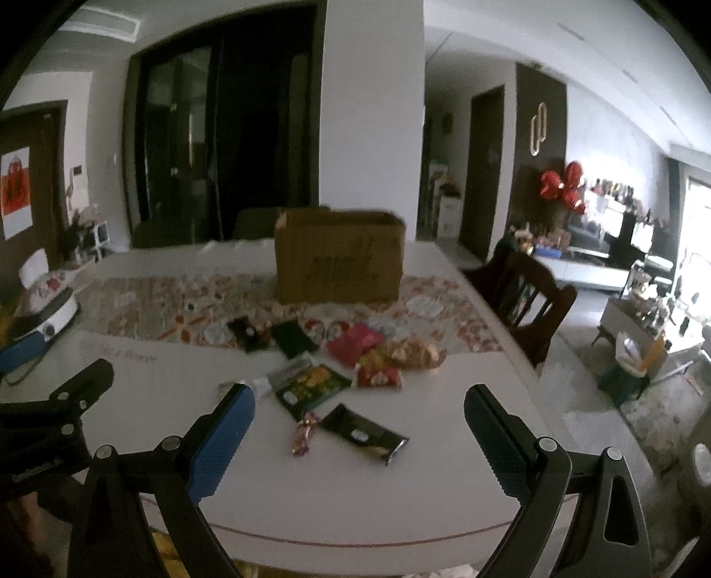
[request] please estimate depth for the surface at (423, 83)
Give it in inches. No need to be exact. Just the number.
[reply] 46
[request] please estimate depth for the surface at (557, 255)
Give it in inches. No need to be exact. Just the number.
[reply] 80
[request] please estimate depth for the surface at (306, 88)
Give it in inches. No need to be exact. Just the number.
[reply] 49
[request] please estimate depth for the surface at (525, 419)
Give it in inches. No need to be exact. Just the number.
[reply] 11
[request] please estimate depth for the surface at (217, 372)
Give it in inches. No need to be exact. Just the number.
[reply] 13
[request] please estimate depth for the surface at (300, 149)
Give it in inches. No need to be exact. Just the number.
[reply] 57
